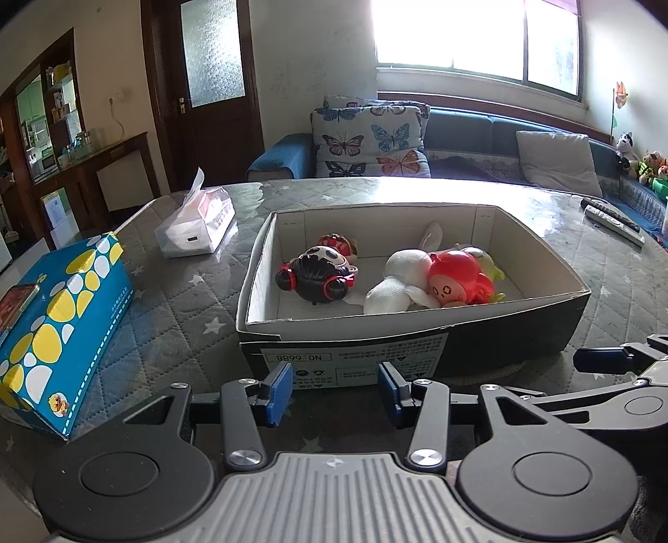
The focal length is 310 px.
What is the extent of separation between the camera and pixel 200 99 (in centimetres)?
192.2

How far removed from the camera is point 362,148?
1.494 meters

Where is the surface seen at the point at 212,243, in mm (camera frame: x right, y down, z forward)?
(-169, -68, 396)

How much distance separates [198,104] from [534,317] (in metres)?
2.614

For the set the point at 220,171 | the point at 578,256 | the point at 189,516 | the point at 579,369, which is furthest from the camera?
the point at 220,171

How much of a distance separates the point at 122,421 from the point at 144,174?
2.621m

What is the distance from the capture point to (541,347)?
0.222 m

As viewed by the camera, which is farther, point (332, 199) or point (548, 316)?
point (332, 199)

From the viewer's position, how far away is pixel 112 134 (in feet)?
5.754

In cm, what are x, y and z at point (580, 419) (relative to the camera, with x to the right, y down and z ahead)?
(9.6, 4.9, 8.6)

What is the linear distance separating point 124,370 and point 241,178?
2.172 meters

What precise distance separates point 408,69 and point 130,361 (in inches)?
101.66

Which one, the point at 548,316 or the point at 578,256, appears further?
the point at 578,256

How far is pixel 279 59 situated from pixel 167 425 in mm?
2112

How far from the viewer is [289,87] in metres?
1.643

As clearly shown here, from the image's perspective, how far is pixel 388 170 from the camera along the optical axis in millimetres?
1480

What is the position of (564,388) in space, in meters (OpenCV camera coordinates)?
(0.198, 0.082, 0.207)

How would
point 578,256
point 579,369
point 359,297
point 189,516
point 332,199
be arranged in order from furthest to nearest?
point 332,199, point 578,256, point 359,297, point 579,369, point 189,516

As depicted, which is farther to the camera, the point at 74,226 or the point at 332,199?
the point at 74,226

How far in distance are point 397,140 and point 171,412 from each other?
65.72 inches

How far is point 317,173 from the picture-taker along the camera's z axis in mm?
1539

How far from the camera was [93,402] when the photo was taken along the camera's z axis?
21.7cm

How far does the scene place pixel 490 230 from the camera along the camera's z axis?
0.356 m
